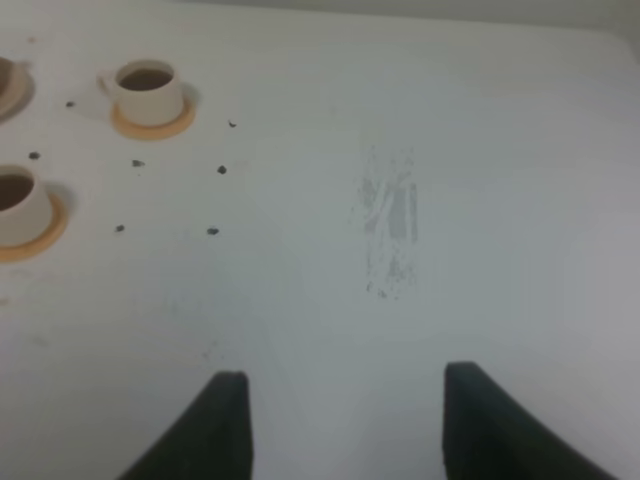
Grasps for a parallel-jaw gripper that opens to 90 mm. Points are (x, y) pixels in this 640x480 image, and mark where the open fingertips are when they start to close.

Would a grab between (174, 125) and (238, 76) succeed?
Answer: No

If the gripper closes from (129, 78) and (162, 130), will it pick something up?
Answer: Yes

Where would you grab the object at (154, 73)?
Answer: [[98, 109], [195, 93]]

